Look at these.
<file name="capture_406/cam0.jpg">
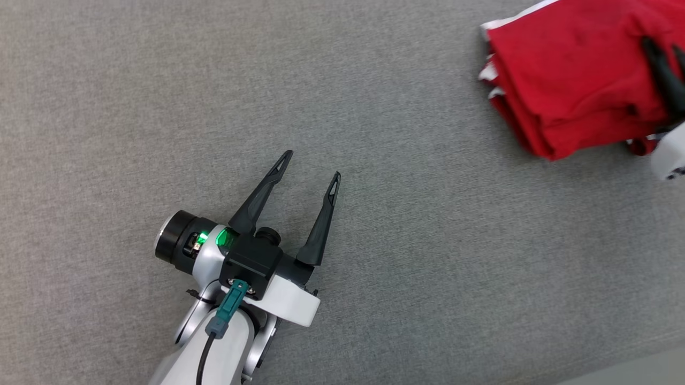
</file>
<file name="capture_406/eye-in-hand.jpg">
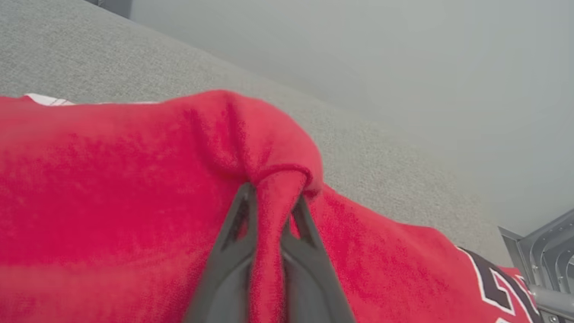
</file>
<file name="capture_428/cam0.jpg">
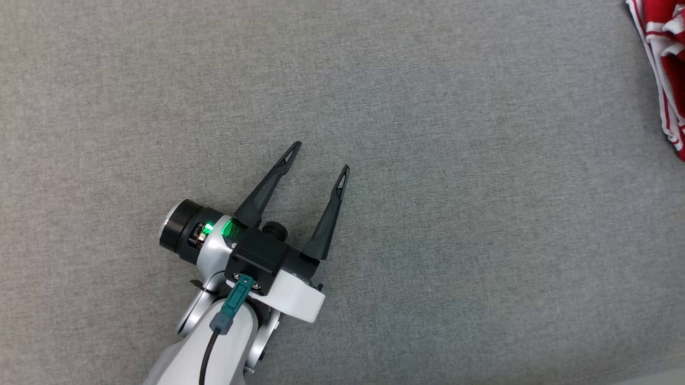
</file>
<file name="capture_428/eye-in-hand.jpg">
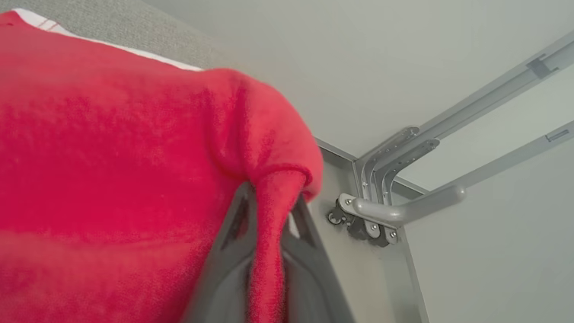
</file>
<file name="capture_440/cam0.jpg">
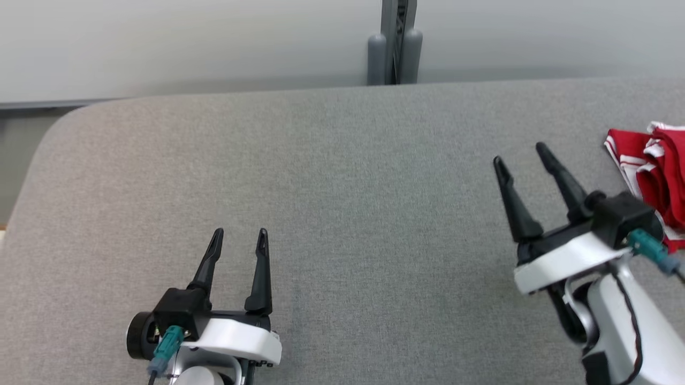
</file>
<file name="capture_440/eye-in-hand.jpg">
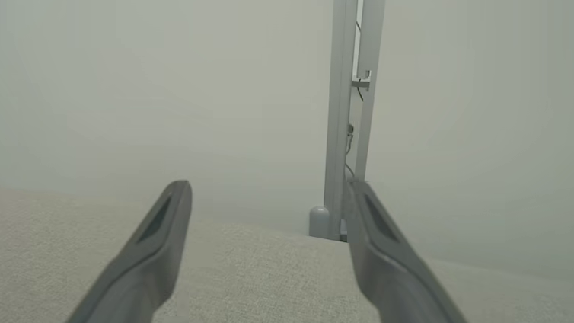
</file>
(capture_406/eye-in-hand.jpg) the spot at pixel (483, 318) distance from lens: 19.7 centimeters
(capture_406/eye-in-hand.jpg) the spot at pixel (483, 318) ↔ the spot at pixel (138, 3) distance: 60.5 centimeters
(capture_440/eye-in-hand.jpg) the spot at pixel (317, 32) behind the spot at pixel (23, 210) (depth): 15.7 centimeters
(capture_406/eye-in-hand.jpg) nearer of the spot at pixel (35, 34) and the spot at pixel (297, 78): the spot at pixel (35, 34)
